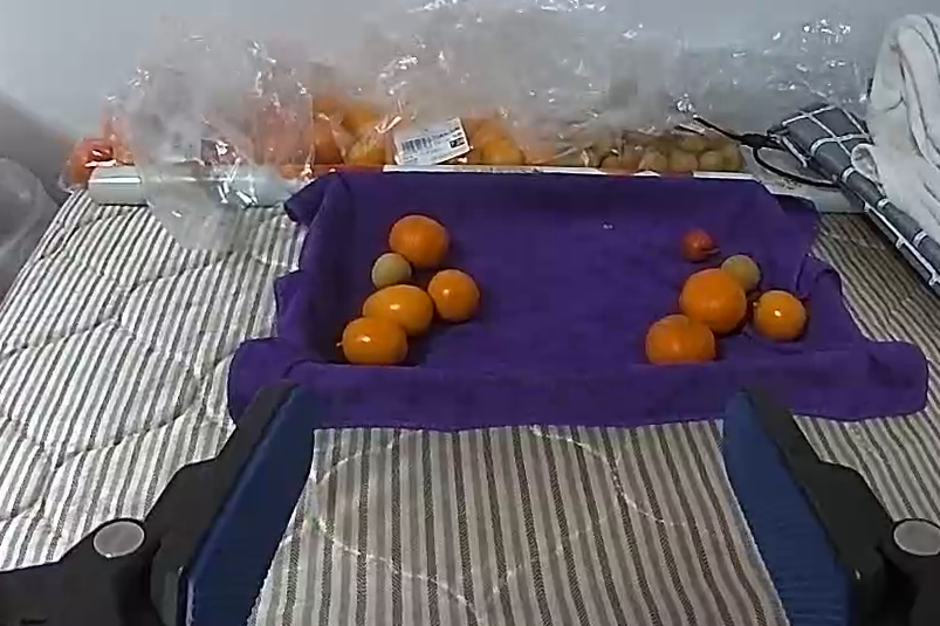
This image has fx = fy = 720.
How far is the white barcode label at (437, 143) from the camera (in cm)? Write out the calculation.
Physical size ≈ 6.0 cm
Edge pixels: (395, 151), (467, 138)
Size in pixels = √((467 - 395)² + (151 - 138)²) = 73 px
Distance from the camera = focal length · physical size / size in pixels = 720 · 6.0 / 73 = 59.2 cm
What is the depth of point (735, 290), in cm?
42.4
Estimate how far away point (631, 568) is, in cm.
30.0
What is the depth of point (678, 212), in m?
0.539
